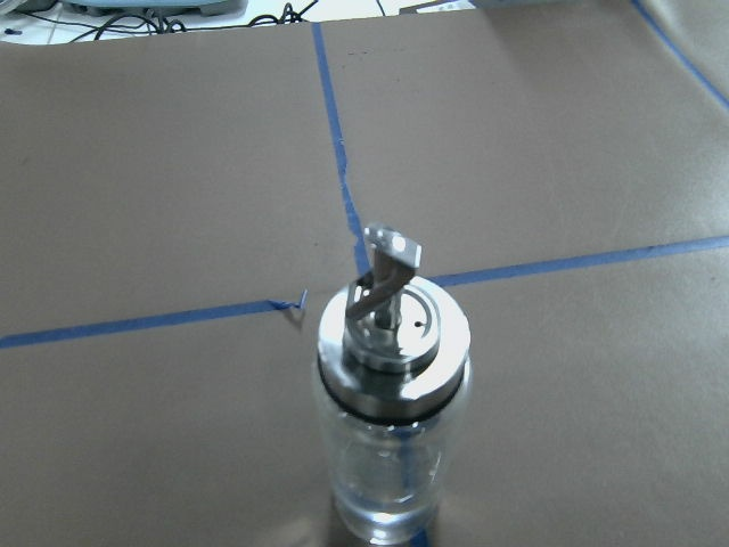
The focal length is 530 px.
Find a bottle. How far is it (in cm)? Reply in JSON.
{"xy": [393, 364], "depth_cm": 16.2}
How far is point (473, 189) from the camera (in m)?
0.457
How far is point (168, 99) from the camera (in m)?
0.535
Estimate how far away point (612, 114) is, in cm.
52.6
